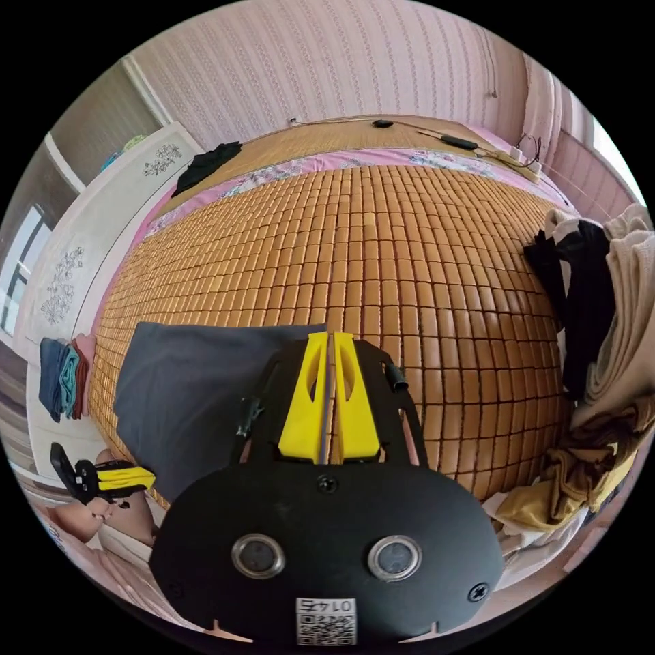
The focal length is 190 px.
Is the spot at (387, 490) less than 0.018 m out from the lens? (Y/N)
N
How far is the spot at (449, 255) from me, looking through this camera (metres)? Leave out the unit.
0.253
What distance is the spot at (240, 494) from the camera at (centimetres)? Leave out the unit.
3.9
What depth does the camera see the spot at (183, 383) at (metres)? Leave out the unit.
0.268
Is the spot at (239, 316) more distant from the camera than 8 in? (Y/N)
Y
